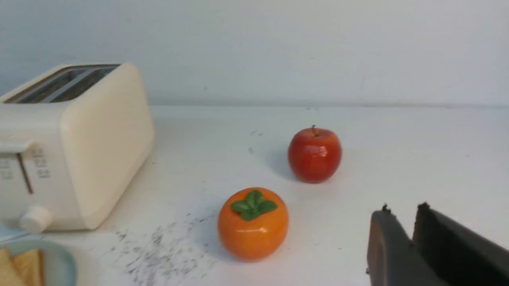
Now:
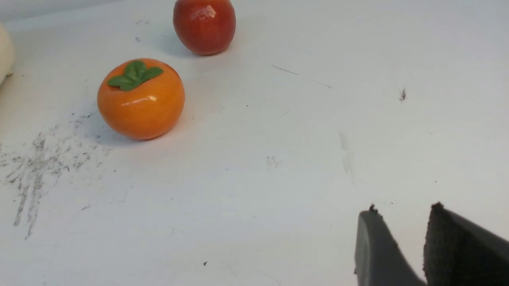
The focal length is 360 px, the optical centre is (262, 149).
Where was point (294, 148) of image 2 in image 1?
out of view
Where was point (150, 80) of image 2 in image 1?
[265, 213]
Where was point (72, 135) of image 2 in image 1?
[185, 237]
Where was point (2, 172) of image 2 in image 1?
[124, 260]
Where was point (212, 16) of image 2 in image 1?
[323, 155]
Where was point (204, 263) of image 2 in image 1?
out of view
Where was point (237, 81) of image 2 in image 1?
[335, 218]
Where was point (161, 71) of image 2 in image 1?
[275, 206]
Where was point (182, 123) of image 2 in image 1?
[280, 252]
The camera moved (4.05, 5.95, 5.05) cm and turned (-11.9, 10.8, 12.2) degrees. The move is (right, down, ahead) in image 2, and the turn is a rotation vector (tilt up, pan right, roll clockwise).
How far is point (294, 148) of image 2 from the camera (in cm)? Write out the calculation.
Match in image 1: out of view, so can't triangulate
Depth by eye ≈ 32.8 cm
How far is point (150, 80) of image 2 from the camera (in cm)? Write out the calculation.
Match in image 1: (265, 213)
Lens distortion: small
Corrected for the turn = (265, 213) rotated by (11.9, -10.8, -12.2) degrees = (203, 143)
Disparity in y = 143 - 80 = 63 px
Pixels from centre = 143 - 149 = -6 px
Depth = (focal length * move down - pixels from centre * move ahead) / disparity = (360 * 5.95 - (-6) * 5.05) / 63 = (2142 - (-30.3)) / 63 = 2172.3 / 63 = 34.5 cm
